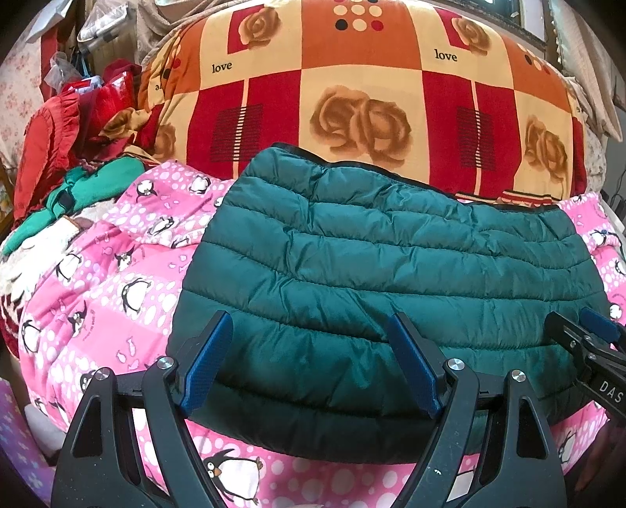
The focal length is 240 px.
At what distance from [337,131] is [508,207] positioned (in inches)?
13.40

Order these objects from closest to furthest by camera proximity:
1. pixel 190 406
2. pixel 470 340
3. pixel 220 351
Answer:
pixel 190 406, pixel 220 351, pixel 470 340

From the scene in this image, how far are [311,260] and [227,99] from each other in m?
0.507

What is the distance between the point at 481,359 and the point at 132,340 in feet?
1.033

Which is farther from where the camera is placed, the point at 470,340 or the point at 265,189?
the point at 265,189

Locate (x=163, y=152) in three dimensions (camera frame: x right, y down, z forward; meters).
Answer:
(-0.368, -0.260, 0.485)

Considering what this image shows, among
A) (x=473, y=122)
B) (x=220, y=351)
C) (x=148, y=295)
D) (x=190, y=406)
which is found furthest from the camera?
(x=473, y=122)

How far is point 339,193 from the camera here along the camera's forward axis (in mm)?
216

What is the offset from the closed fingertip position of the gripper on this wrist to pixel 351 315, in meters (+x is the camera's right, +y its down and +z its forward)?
(0.025, 0.001, 0.011)

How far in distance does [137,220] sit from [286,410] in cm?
38.7

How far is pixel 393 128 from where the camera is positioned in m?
0.413

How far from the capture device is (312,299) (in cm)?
15.1

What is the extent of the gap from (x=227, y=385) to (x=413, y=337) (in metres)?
0.104

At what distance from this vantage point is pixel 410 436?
0.318 feet

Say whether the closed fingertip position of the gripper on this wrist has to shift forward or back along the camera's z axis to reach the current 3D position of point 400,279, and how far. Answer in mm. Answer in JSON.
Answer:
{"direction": "forward", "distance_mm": 28}

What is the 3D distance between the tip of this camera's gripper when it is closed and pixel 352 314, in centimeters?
2.8

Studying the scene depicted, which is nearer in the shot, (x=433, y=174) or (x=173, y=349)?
(x=173, y=349)

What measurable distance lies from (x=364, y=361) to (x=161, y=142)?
64.6 centimetres

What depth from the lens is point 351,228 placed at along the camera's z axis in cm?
19.3

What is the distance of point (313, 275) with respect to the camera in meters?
0.170

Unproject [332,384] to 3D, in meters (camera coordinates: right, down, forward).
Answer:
(0.012, 0.068, 0.115)

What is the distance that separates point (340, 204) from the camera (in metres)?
0.212

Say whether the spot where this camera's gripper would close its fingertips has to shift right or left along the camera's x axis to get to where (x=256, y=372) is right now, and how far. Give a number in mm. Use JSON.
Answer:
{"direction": "left", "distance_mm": 29}

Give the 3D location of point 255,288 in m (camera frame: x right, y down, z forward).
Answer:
(-0.035, 0.021, 0.153)

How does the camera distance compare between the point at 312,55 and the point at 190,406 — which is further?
the point at 312,55

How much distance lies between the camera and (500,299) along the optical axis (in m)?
0.136

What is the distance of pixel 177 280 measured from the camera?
261mm
